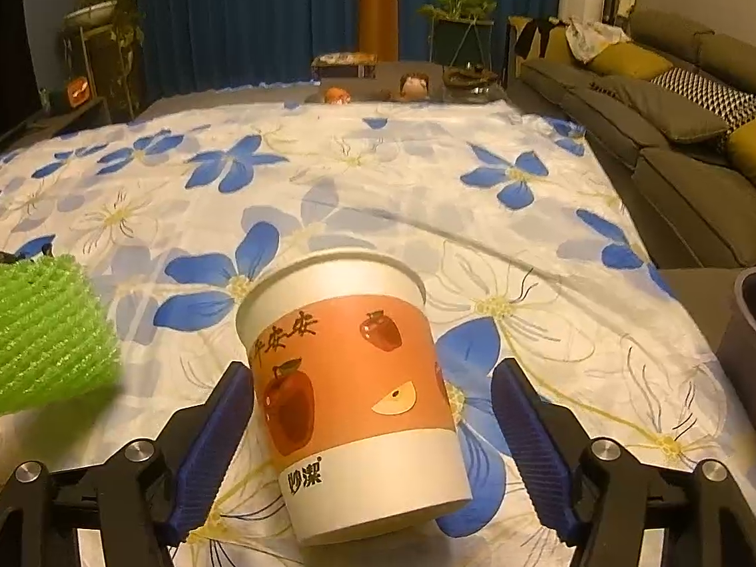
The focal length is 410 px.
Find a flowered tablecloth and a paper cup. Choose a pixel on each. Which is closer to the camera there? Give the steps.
Flowered tablecloth: pixel (372, 178), depth ~ 30.9 cm
Paper cup: pixel (359, 398), depth ~ 10.1 cm
Compare the depths: 10.1 < 30.9
Closer to the camera: paper cup
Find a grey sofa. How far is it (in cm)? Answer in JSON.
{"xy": [699, 203], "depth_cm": 89.7}
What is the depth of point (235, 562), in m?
0.108
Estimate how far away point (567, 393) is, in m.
0.162
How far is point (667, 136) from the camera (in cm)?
118.3
